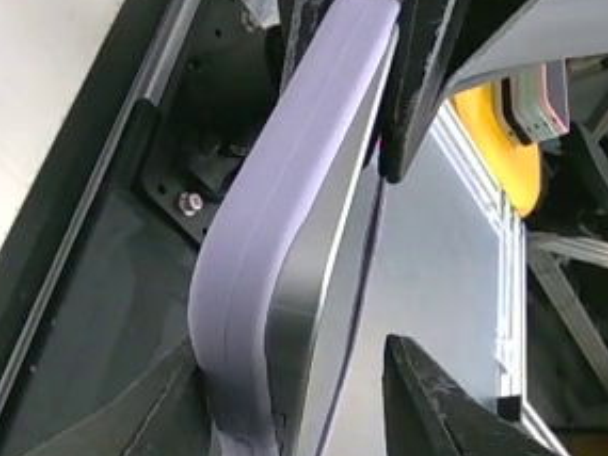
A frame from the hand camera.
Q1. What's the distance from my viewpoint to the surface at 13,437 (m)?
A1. 0.347 metres.

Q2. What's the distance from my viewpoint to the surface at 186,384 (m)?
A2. 0.117 metres.

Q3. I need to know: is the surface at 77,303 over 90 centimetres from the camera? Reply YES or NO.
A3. NO.

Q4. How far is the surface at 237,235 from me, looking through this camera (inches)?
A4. 4.4 inches.

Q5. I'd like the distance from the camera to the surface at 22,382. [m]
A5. 0.361 metres.

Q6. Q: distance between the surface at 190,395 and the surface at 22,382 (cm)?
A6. 26.7 centimetres.

